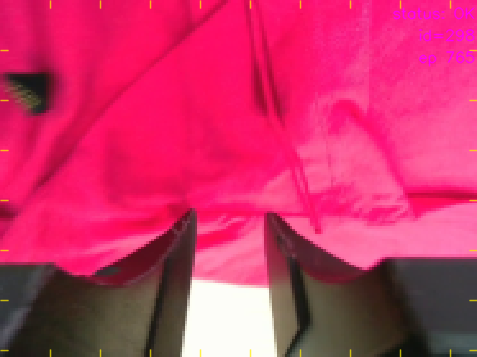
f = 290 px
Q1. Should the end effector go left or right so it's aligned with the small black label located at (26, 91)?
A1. Left.

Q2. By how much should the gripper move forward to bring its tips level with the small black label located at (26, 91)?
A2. 0.5 inches.

